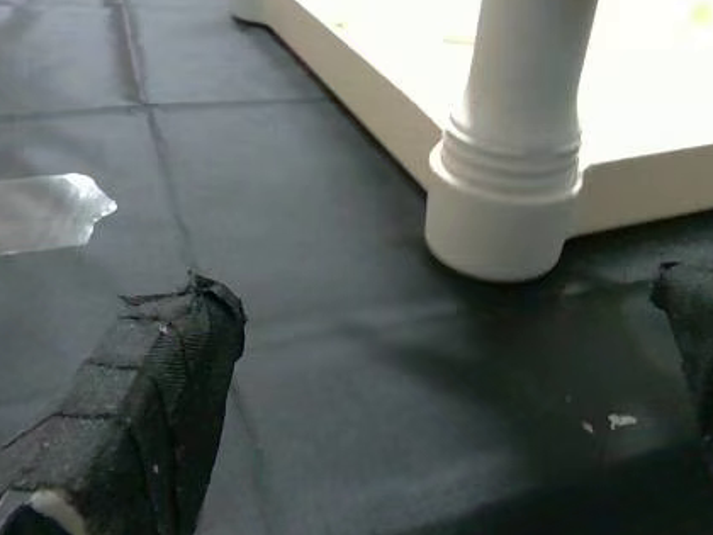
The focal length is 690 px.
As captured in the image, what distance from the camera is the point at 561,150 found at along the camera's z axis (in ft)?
0.742

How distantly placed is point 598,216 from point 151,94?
0.810 feet

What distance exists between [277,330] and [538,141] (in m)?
0.105

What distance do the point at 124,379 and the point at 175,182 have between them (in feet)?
0.782

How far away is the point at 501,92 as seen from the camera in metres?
0.219

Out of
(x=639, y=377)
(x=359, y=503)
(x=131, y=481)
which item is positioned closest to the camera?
(x=131, y=481)

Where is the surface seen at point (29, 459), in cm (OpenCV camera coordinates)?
(-2.9, 1.7, 6.5)

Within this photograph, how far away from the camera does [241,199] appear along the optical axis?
0.294 meters

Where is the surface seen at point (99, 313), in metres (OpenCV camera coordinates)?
(-0.082, 0.015, 0.228)

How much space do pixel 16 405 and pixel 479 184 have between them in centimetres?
15.3

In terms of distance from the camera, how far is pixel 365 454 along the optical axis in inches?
7.29

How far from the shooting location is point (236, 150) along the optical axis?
0.332 meters

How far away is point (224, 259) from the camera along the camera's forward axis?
25.7 cm

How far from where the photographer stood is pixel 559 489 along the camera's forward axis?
0.183m

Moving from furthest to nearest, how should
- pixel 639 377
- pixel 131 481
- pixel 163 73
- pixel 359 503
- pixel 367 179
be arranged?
pixel 163 73 → pixel 367 179 → pixel 639 377 → pixel 359 503 → pixel 131 481

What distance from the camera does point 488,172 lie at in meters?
0.230

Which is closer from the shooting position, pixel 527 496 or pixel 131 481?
pixel 131 481

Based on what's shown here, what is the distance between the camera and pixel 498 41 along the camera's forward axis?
0.703 feet

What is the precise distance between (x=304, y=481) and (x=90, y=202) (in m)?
0.162

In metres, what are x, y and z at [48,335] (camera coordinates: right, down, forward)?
(-0.093, 0.020, 0.218)

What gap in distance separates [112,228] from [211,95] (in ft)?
0.466

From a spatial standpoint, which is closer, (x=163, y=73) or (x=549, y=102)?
(x=549, y=102)

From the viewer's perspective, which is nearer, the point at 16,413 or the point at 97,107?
the point at 16,413
